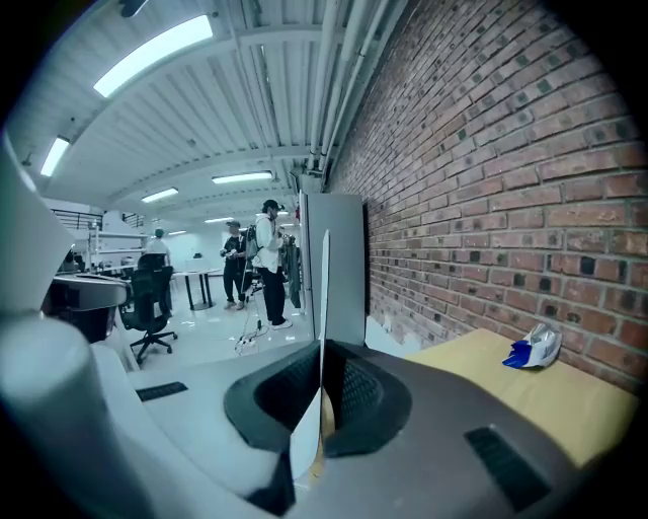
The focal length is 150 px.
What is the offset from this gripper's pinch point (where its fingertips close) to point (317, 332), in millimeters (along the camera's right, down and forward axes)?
(-62, 581, 1228)

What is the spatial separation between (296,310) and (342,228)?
1771mm

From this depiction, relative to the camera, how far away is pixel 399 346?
3.038 ft

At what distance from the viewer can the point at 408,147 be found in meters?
0.68

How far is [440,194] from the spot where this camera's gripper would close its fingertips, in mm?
771

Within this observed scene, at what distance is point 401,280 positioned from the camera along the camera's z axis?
91.7 cm

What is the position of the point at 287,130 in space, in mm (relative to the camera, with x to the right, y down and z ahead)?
(-584, -2064, 1885)

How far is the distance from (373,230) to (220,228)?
4323 millimetres

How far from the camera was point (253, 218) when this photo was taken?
4.04 meters

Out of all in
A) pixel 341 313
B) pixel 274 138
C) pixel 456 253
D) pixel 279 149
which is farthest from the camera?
pixel 279 149

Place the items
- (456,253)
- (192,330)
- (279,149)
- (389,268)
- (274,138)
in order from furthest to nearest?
(279,149)
(274,138)
(192,330)
(389,268)
(456,253)

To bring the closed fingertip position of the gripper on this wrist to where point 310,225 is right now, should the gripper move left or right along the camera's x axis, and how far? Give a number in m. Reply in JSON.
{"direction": "left", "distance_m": 0.114}

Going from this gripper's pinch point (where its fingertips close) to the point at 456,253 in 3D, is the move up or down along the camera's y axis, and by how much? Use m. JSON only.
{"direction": "up", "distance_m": 0.094}

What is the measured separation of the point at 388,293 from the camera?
1.09 meters

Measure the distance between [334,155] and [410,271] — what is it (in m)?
2.51

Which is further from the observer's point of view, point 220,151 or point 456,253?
point 220,151

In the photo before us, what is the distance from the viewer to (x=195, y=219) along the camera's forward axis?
3.65 meters

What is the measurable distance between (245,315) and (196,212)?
12.095 feet

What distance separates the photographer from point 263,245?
1792mm

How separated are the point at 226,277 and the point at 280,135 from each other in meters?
2.72

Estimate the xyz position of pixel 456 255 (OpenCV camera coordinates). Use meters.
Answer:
(0.535, -0.033, 0.512)

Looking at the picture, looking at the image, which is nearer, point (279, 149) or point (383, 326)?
point (383, 326)

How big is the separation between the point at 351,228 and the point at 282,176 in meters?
3.02

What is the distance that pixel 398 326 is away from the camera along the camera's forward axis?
37.52 inches

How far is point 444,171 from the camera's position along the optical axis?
1.628ft

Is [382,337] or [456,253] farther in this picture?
[382,337]

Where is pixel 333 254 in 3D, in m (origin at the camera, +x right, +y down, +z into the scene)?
(0.075, -0.077, 1.299)
